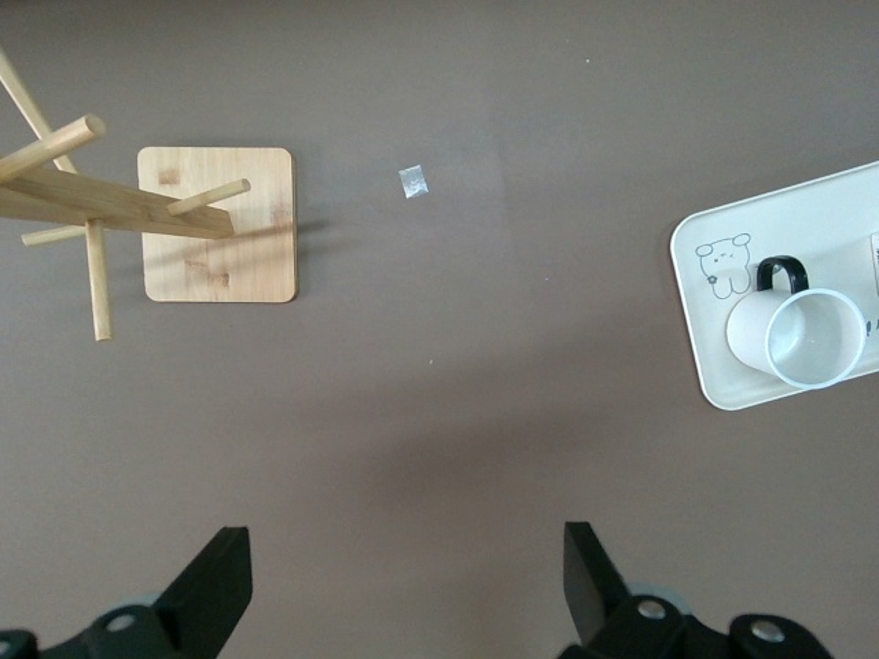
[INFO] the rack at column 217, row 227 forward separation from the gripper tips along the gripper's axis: 366 mm
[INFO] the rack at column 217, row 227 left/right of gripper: left
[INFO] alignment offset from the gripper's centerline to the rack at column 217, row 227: left: 211 mm, up: 136 mm
